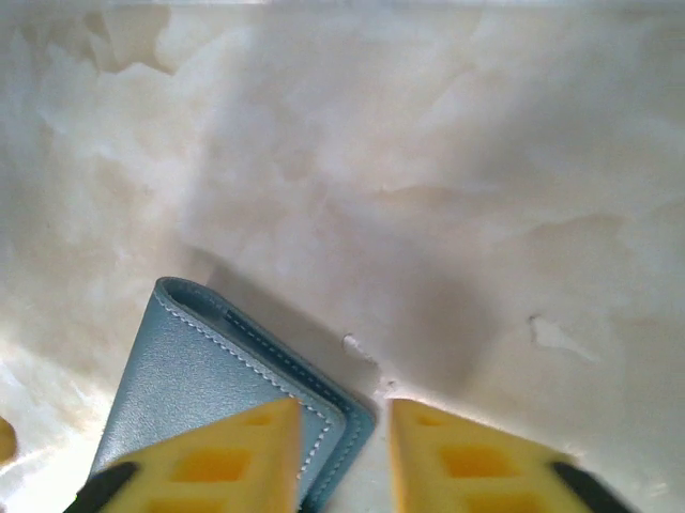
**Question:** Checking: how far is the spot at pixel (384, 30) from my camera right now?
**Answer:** 10.7 cm.

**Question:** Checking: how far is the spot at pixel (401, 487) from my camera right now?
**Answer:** 8.0 cm.

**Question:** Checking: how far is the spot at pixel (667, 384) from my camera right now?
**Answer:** 9.2 cm.

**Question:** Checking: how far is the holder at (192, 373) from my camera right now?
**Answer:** 12.3 cm.

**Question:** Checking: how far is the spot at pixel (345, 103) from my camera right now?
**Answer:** 11.4 cm.

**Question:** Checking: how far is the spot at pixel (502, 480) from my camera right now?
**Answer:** 5.9 cm.

